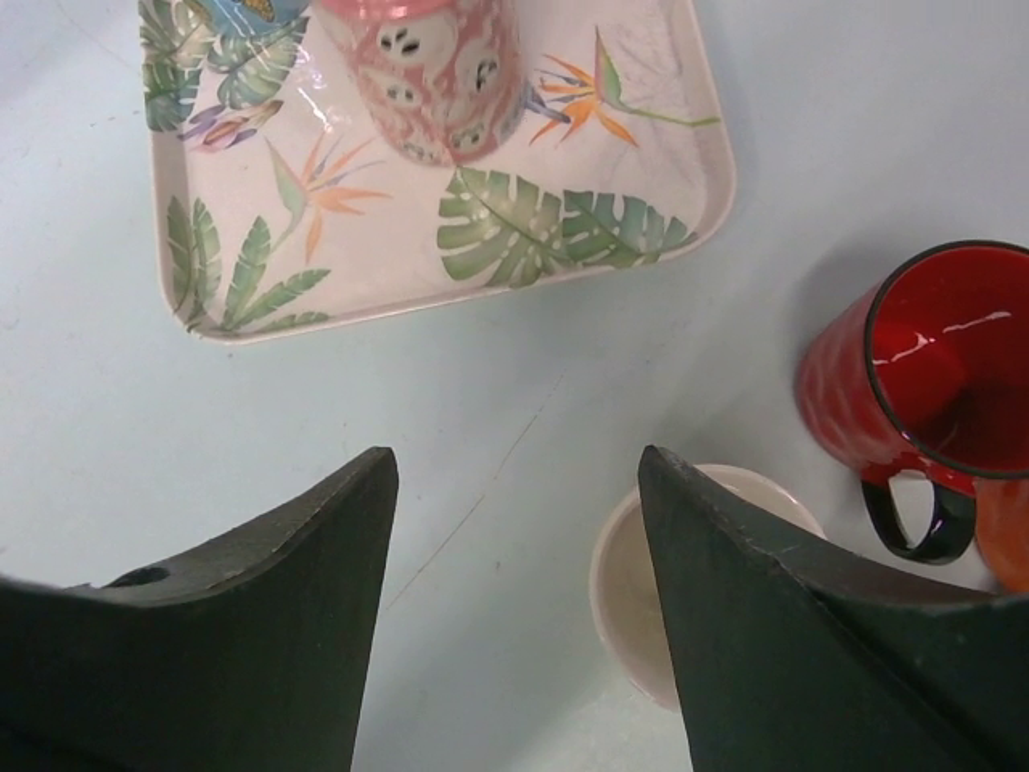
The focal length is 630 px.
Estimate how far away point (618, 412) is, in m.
0.316
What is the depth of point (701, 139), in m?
0.331
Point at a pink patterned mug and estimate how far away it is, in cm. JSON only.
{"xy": [434, 65], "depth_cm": 26.9}
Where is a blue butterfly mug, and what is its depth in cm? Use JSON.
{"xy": [230, 24], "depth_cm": 36.9}
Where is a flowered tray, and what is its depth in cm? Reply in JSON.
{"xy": [298, 225], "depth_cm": 34.5}
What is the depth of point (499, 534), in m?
0.311
